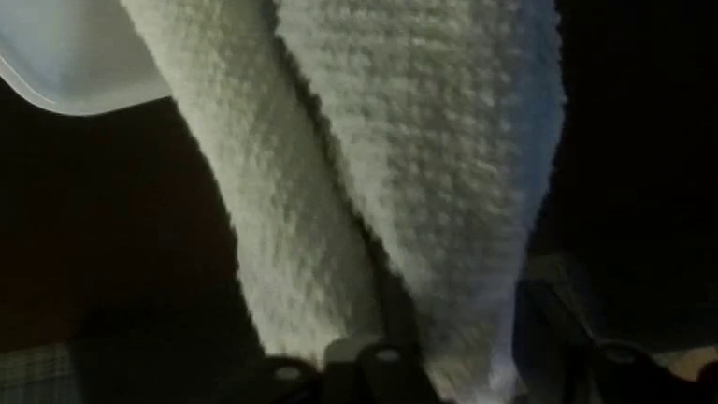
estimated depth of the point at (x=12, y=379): 106.3 centimetres.
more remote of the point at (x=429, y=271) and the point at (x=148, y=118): The point at (x=148, y=118).
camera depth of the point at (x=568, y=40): 59.6 centimetres.
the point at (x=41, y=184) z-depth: 65.4 centimetres.
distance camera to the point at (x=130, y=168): 65.4 centimetres.
